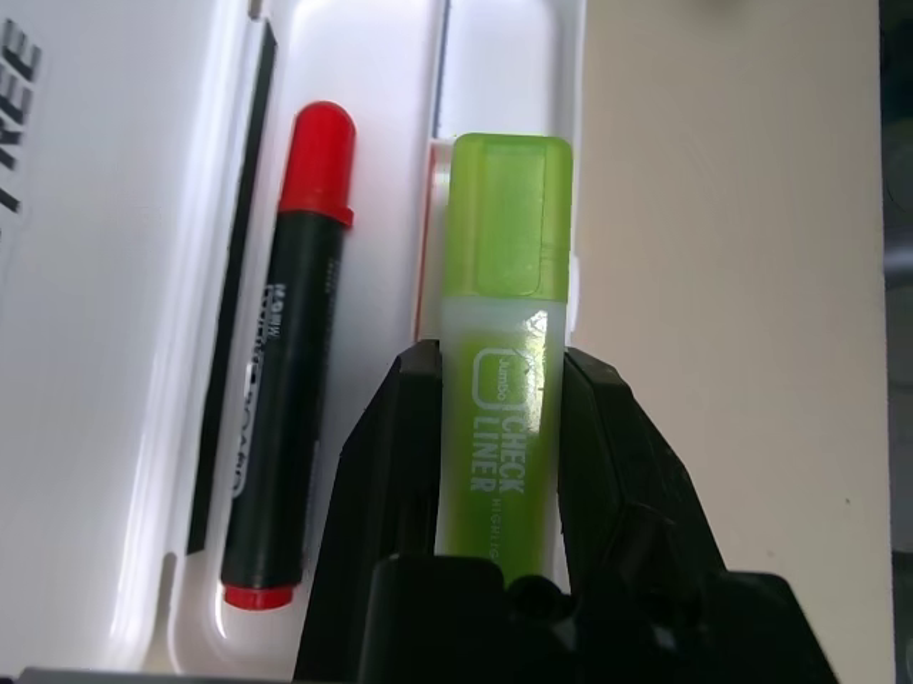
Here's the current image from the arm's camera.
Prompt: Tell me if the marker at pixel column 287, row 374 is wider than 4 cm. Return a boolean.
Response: False

